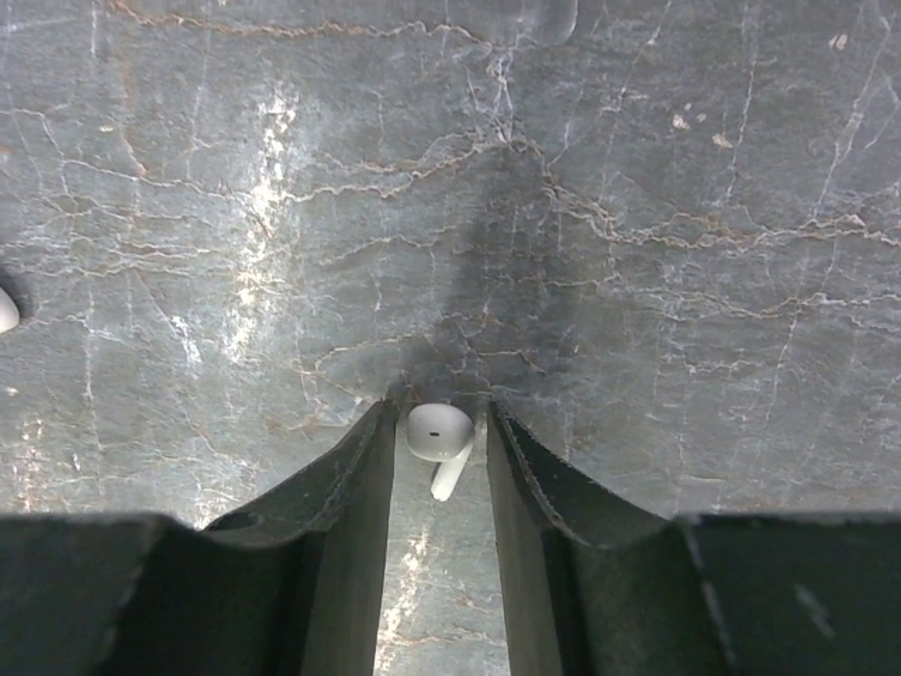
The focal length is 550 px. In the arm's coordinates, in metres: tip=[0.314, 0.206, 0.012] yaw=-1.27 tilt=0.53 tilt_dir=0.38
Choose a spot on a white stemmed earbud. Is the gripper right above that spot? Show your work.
White stemmed earbud: pixel (439, 428)
Spot straight below the gripper: (440, 415)
Error right in the image: about -0.001 m
Error up in the image: about -0.002 m
Image right, in the arm's axes = (cos(yaw), sin(yaw)) = (cos(-1.27), sin(-1.27)) = (0.296, -0.955)
Image up, in the arm's axes = (-sin(yaw), cos(yaw)) = (0.955, 0.296)
Move = error right * image right + error up * image up = -0.001 * (0.296, -0.955) + (-0.002) * (0.955, 0.296) = (-0.002, 0.000) m
Goal = tip + move = (0.314, 0.206) + (-0.002, 0.000) = (0.312, 0.206) m
Distance to move = sqrt((-0.002)^2 + 0.000^2) = 0.002 m
Lined up (within 0.02 m)? 0.002 < 0.02, so yes
